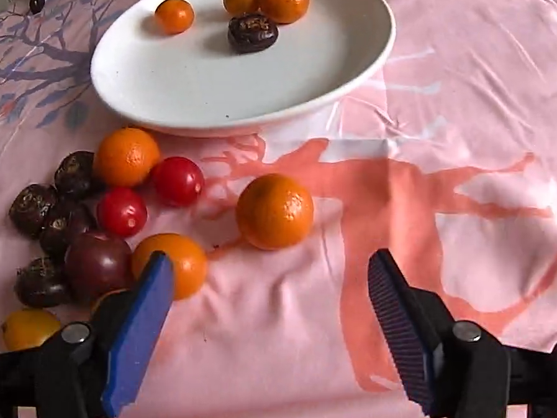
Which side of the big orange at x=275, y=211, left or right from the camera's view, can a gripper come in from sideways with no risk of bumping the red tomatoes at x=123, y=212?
right
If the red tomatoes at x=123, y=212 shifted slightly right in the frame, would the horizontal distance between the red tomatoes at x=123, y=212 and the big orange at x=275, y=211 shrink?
yes
